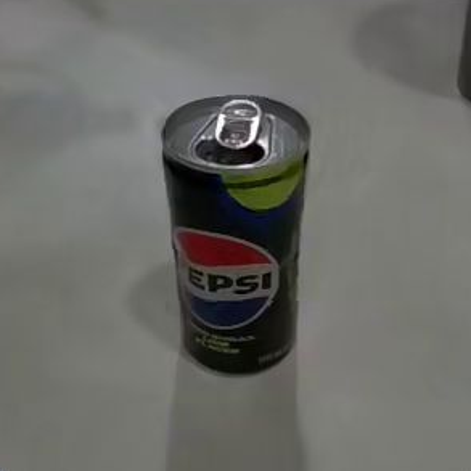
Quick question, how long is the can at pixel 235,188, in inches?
4.2 inches

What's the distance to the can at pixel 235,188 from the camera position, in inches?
7.9 inches

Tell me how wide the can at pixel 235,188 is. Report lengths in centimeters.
4.5 centimeters

